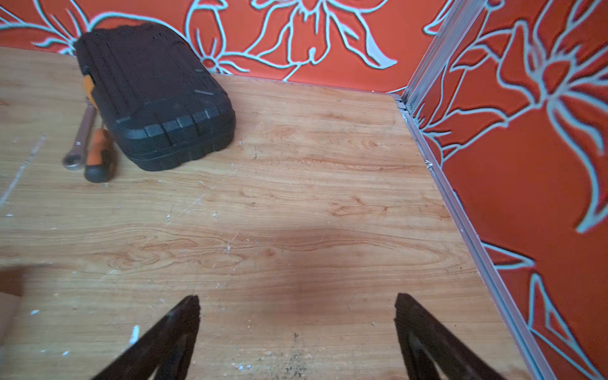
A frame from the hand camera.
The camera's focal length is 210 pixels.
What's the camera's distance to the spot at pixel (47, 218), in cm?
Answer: 22.8 centimeters.
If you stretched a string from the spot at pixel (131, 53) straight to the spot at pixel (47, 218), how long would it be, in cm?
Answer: 22.2 centimeters.
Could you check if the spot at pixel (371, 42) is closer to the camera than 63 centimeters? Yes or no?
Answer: Yes.
